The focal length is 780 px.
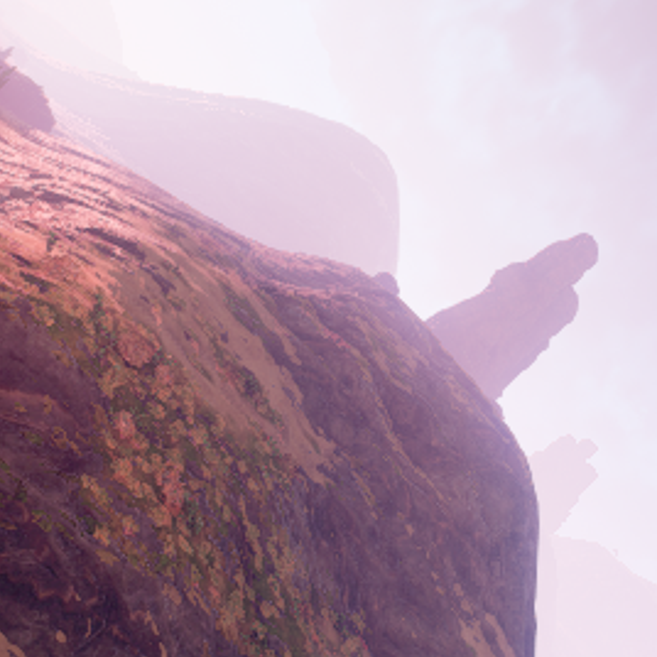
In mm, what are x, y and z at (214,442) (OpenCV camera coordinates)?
(-4612, 4803, 34494)

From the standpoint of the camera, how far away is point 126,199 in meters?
59.3

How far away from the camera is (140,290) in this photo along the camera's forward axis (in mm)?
37942

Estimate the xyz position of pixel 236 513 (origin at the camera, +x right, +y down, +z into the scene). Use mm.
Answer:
(-3557, 7568, 33318)

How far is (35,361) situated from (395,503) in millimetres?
29509

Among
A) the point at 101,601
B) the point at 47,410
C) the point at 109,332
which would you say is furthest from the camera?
the point at 109,332

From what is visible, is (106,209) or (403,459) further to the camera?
(403,459)

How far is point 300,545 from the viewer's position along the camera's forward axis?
3983cm

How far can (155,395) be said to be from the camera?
31.7m

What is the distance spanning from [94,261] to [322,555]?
18.8m

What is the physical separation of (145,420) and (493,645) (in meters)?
33.6

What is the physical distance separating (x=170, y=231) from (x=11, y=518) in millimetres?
37797

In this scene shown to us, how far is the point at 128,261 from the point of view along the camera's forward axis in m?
39.6

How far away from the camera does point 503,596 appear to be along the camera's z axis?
57678mm

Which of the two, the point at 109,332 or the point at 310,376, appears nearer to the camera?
the point at 109,332

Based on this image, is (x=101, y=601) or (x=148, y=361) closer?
(x=101, y=601)

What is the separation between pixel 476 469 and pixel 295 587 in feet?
92.6

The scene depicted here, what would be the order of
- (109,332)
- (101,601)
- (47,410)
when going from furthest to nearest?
(109,332)
(47,410)
(101,601)

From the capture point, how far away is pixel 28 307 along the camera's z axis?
27741mm

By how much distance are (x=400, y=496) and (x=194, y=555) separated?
976 inches

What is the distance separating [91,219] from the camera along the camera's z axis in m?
46.3

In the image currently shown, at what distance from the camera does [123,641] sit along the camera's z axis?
2412cm

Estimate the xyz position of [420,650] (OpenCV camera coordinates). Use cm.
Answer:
(537, 1804, 4422)
